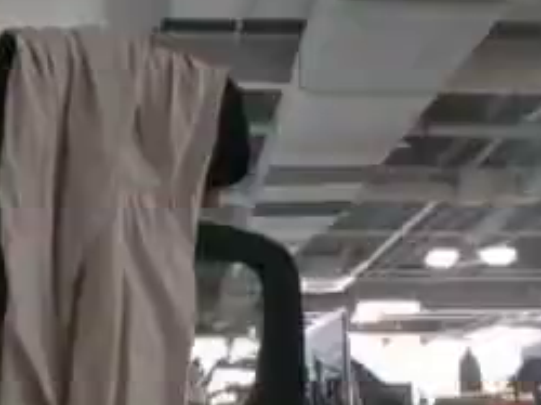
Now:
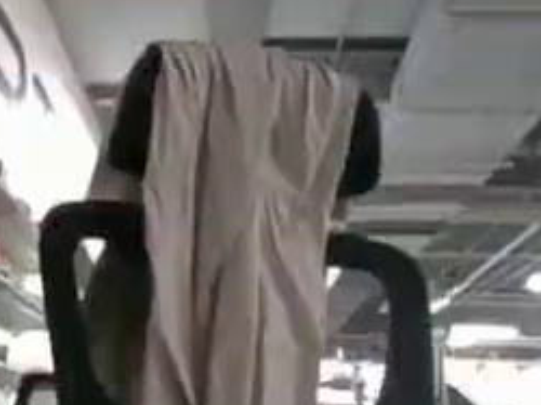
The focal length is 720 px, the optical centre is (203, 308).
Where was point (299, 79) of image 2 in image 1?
[163, 69]
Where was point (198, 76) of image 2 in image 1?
[55, 67]
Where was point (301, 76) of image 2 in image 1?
[166, 67]
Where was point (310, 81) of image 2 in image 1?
[174, 71]
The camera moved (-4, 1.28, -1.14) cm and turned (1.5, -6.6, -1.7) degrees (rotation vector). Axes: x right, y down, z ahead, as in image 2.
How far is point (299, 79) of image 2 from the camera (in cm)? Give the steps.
Same point in image 1: (163, 69)
Lens distortion: small
Without the rotation = (163, 69) rotated by (-1.5, 6.6, 1.7) degrees = (253, 90)
Parallax in x = 253 - 299 = -46 px
Pixels from centre = 253 - 203 = 50 px
Depth = (focal length * move right - pixels from centre * move ahead) / parallax = (720 * (-4) - 50 * (-1.14)) / (-46) = (-2880 - (-57)) / (-46) = -2823 / (-46) = 61.4 cm
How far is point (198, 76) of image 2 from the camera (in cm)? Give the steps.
Same point in image 1: (55, 67)
Lens distortion: small
Without the rotation = (55, 67) rotated by (-1.5, 6.6, 1.7) degrees = (147, 89)
Parallax in x = 147 - 198 = -51 px
Pixels from centre = 147 - 203 = -56 px
Depth = (focal length * move right - pixels from centre * move ahead) / parallax = (720 * (-4) - (-56) * (-1.14)) / (-51) = (-2880 - 63.84) / (-51) = -2943.84 / (-51) = 57.7 cm
